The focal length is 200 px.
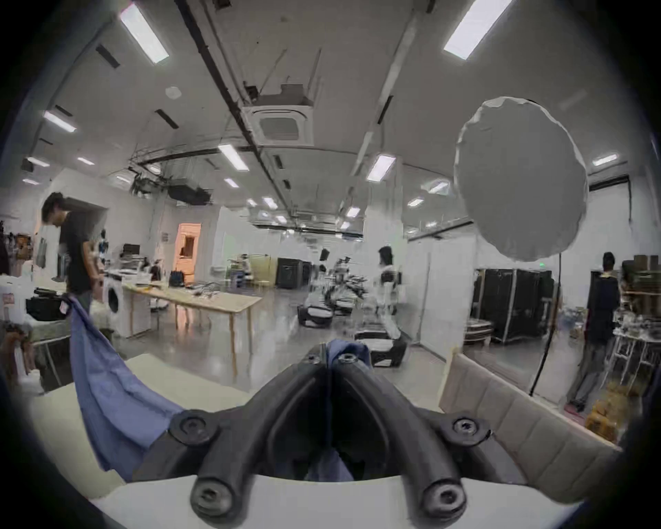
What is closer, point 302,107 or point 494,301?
point 302,107

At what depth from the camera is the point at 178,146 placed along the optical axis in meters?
4.433

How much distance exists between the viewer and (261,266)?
794.4 cm

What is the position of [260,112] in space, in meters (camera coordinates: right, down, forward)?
(-0.999, -2.177, 2.118)

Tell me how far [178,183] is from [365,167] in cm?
654.7

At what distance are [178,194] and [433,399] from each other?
8272mm

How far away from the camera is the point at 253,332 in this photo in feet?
10.074

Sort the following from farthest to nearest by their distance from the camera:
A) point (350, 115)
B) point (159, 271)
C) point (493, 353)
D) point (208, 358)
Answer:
1. point (350, 115)
2. point (159, 271)
3. point (493, 353)
4. point (208, 358)

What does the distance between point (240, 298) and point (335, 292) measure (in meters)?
3.224

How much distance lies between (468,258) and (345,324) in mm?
2869

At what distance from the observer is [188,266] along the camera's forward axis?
620.3cm

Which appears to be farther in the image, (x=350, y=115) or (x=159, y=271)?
(x=350, y=115)

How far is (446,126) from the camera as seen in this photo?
370.3 cm

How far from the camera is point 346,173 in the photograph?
7.208 m

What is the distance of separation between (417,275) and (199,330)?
3.922 metres

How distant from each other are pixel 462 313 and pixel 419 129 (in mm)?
4822

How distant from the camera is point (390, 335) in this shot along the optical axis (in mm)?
2367

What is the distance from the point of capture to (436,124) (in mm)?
3773

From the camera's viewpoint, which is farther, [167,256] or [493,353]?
[167,256]

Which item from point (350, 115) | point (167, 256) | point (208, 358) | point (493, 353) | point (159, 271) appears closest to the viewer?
point (208, 358)

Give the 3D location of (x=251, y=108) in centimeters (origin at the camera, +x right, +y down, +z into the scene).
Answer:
(-113.0, -222.8, 204.8)

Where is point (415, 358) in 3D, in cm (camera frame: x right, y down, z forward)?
(125.8, 137.7, 250.5)

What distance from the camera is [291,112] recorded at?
2156 millimetres
